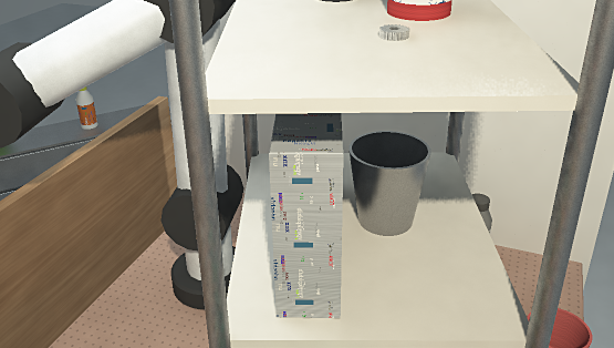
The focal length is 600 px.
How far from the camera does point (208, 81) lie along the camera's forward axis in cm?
42.8

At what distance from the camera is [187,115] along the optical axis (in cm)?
39.7

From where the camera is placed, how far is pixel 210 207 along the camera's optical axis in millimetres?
435

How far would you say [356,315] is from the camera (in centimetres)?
53.5

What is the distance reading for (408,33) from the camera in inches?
19.95

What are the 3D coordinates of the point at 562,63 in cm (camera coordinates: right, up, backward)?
(34.8, 15.0, -82.1)

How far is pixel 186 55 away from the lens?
375 millimetres

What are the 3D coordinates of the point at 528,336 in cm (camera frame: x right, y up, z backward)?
(18.1, -13.2, -50.5)

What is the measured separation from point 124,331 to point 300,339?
1.360 feet

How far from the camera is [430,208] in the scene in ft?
2.221

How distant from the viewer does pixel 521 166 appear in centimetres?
91.5

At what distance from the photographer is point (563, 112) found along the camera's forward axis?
2.798 ft

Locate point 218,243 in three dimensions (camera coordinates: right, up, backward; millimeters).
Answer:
(-67, -52, -455)

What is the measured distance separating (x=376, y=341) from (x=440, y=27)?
0.278 meters
